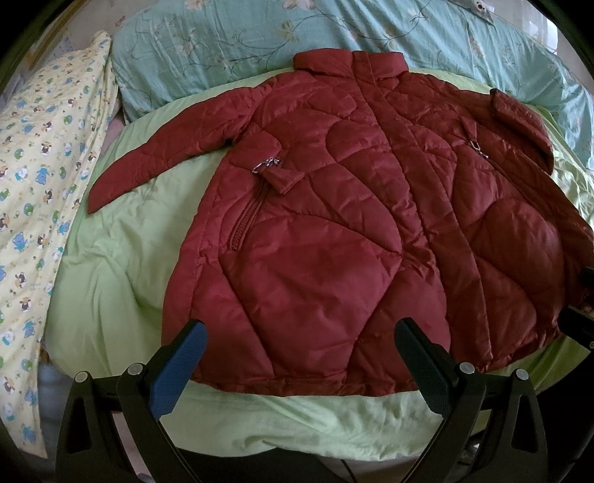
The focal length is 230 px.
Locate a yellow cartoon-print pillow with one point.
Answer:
(48, 167)

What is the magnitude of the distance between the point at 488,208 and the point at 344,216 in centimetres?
19.9

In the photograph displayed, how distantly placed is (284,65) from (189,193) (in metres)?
0.475

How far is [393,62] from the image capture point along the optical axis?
0.420m

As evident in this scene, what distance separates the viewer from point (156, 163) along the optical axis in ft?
1.266

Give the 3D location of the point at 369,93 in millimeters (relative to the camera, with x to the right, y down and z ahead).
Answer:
(153, -342, 403)

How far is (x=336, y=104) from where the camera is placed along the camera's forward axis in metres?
0.373

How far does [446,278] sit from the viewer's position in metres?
0.201

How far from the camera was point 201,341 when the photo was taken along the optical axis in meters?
0.098

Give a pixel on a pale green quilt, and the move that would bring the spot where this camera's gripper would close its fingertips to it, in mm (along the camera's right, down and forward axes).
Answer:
(111, 279), offset (-295, 12, 138)

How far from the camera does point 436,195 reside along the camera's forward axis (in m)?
0.248

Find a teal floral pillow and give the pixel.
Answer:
(260, 44)

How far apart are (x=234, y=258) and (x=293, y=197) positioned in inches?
3.98

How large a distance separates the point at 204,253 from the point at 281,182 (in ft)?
0.406

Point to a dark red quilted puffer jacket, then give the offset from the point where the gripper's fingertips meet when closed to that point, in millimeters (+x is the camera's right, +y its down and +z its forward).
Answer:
(333,222), offset (37, -64, 115)

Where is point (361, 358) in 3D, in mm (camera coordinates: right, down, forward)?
(52, 92, 174)

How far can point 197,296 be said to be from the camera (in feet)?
0.650

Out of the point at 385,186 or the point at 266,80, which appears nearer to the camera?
the point at 385,186

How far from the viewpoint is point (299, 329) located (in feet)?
0.594

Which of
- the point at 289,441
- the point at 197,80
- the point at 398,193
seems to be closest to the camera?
the point at 289,441

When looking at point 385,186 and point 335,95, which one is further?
point 335,95
